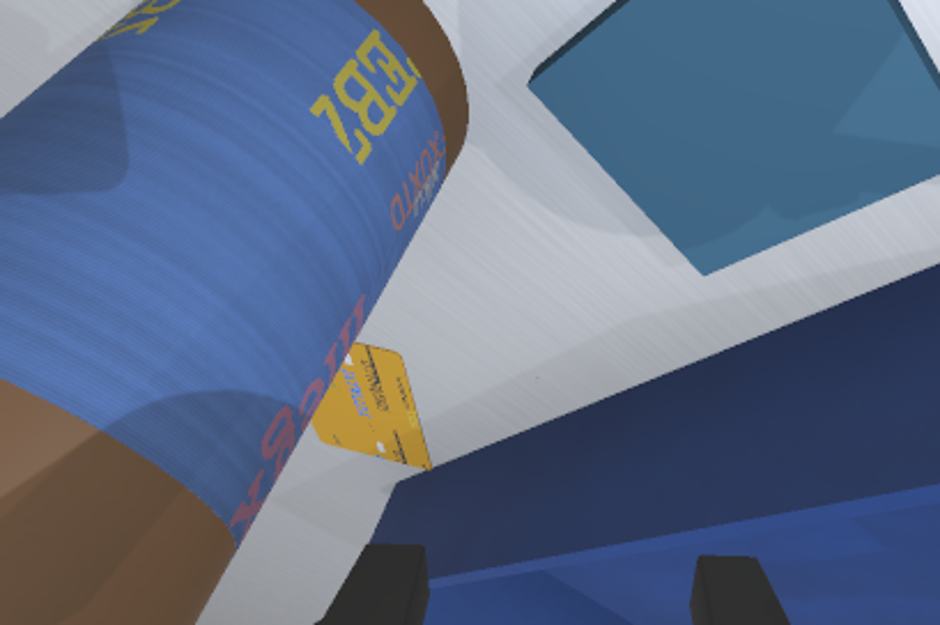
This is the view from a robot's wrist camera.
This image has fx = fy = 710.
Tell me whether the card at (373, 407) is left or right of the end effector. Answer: Should be left.
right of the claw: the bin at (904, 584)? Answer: Yes.
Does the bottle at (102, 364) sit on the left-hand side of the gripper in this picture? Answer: Yes.
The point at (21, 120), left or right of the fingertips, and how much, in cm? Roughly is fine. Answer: From here, 8 centimetres left.
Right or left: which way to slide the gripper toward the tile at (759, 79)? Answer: Hmm, right.
